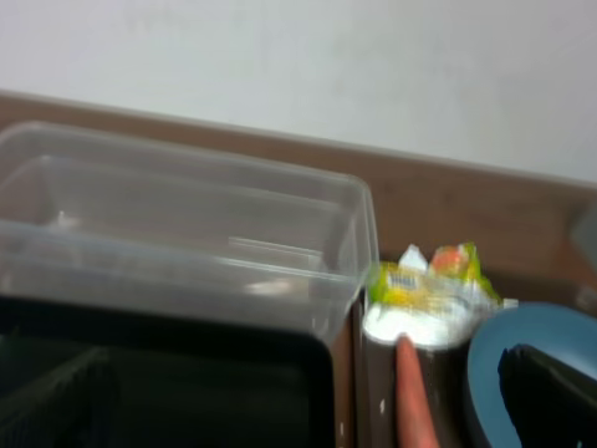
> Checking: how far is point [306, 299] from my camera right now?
Roughly 29.6 centimeters
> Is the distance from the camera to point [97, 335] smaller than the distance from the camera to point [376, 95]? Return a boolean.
True
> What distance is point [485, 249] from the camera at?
Roughly 48.8 centimeters
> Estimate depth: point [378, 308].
Roughly 35.9 centimeters
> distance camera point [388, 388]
Roughly 32.1 centimeters
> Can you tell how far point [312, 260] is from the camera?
Roughly 42.0 centimeters
